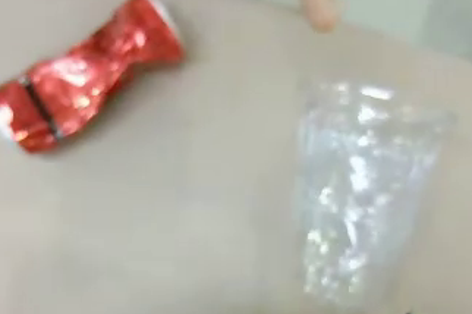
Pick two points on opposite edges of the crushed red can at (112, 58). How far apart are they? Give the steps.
Physical size ~ 12.4 cm
Opposite edges: (2, 134), (172, 18)
Size in the image = sqrt((172 - 2)**2 + (134 - 18)**2) = 206 px
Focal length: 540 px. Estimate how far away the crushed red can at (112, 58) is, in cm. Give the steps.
Distance from the camera = focal length * physical size / size in the image = 540 * 12.4 / 206 = 32.5 cm
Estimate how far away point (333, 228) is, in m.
0.309
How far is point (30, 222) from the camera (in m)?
0.348
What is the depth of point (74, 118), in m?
0.315
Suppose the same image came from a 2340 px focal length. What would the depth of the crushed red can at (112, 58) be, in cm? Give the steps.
Distance from the camera = focal length * physical size / size in the image = 2340 * 12.4 / 206 = 140.9 cm
